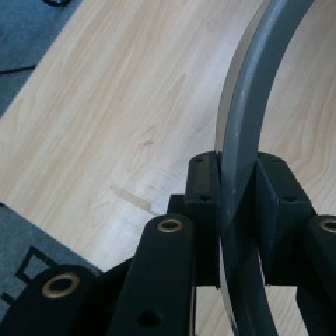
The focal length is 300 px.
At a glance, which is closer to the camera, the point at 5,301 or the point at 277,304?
the point at 277,304

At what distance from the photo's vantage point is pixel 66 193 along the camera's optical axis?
366 millimetres

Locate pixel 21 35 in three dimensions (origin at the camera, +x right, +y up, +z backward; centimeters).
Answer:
(-60.4, 55.3, -135.1)

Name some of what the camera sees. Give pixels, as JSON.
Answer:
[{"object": "ring", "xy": [253, 90]}]

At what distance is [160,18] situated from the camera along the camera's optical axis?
39.4 centimetres

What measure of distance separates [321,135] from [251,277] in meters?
0.251

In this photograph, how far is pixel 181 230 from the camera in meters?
0.073

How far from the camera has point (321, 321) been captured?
0.204ft

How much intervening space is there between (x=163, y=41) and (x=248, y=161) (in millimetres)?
332

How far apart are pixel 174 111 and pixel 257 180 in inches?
10.62

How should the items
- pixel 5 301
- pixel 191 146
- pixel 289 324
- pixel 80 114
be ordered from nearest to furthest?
1. pixel 289 324
2. pixel 191 146
3. pixel 80 114
4. pixel 5 301

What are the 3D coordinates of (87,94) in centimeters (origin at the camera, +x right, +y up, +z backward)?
(-9.9, 9.2, -39.5)

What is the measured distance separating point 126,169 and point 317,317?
299mm

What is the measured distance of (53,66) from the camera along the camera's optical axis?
1.390 ft

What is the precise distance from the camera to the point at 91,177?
0.362m

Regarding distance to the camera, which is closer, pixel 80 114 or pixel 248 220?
pixel 248 220

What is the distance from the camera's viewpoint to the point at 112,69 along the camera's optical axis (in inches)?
15.53

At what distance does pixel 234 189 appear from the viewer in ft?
0.303
